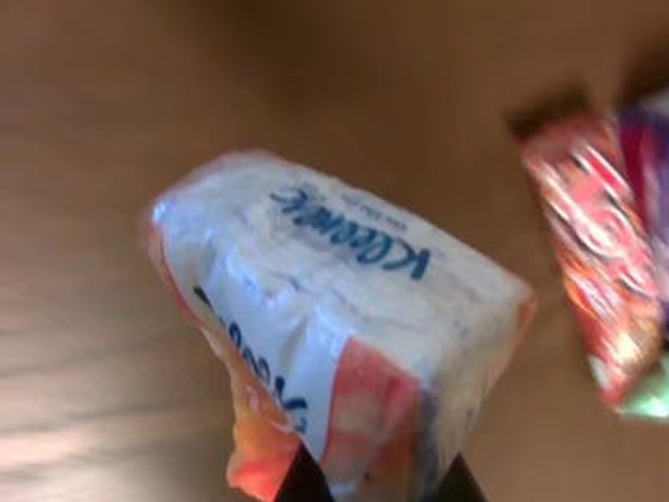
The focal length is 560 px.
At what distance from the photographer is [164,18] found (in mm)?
207

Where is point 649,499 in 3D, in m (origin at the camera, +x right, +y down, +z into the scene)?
(0.221, 0.174, 0.376)

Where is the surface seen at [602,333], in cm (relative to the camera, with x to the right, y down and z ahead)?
(14.8, 4.5, 29.8)

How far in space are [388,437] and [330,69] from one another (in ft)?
0.636

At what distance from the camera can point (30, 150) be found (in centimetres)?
20.1

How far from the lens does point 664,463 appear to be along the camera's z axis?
1.226 ft

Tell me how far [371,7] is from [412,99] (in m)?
0.042

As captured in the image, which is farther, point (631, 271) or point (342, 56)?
point (631, 271)

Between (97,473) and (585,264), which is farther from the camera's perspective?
(585,264)

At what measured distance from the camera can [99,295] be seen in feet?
0.720

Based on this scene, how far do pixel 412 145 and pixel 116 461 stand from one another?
7.33 inches

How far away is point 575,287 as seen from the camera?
29.3 cm

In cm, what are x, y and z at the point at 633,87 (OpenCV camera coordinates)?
(16.1, -8.8, 29.2)

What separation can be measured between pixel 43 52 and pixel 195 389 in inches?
5.52

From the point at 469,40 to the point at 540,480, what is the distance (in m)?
0.256

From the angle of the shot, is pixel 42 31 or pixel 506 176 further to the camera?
pixel 506 176

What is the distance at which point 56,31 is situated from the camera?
196 mm

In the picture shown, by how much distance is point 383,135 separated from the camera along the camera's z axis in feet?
0.810

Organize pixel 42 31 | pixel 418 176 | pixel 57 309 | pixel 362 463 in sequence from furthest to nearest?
pixel 418 176, pixel 57 309, pixel 42 31, pixel 362 463

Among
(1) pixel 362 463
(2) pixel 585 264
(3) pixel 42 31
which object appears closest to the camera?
(1) pixel 362 463

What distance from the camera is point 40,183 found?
0.670 feet

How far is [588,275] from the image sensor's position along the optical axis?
282 millimetres

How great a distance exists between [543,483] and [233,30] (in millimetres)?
305
